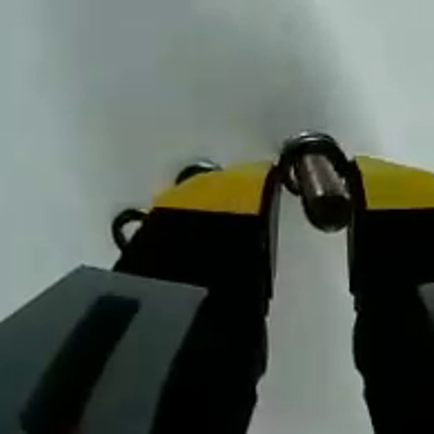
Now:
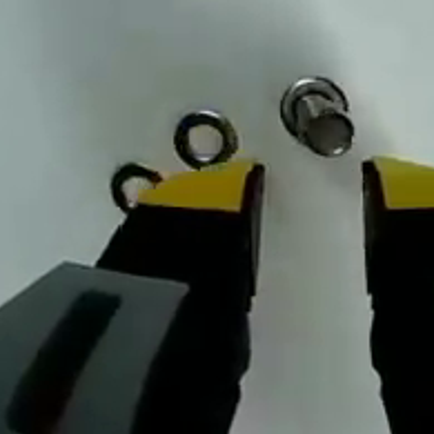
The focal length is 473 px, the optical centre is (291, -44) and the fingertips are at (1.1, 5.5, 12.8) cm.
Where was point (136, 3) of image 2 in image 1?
[143, 50]
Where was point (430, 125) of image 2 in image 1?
[431, 141]
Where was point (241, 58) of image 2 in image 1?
[245, 108]
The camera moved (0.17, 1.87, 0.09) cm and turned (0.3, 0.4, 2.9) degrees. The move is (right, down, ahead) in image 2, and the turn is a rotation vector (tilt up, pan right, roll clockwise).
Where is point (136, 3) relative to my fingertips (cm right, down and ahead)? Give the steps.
Match in image 1: (143, 50)
Lens distortion: small
Corrected for the turn = (143, 50) rotated by (-0.3, -0.4, -2.9) degrees = (144, 60)
Shift in y = 60 - 3 = 57 px
Pixels from centre = 60 - (-44) = 104 px
Depth = (focal length × move down - pixels from centre × move ahead) / shift = (473 × 1.87 - 104 × 0.09) / 57 = (884.51 - 9.36) / 57 = 875.15 / 57 = 15.4 cm
Right of the camera ≈ -5.3 cm
Down from the camera ≈ 1.6 cm
Offset = (right, down, depth) - fingertips = (-5.3, 1.6, 15.4) - (1.1, 5.5, 12.8) = (-6.4, -3.9, 2.6) cm
Would closing now pinch that exact spot? no
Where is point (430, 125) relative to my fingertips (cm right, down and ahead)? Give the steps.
Match in image 1: (431, 141)
Lens distortion: too large to triangulate
Estimated depth ≈ 13.5 cm
Right of the camera ≈ 4.3 cm
Down from the camera ≈ 5.3 cm
Offset = (right, down, depth) - fingertips = (4.3, 5.3, 13.5) - (1.1, 5.5, 12.8) = (3.2, -0.2, 0.7) cm
Would closing now pinch that exact spot? maybe
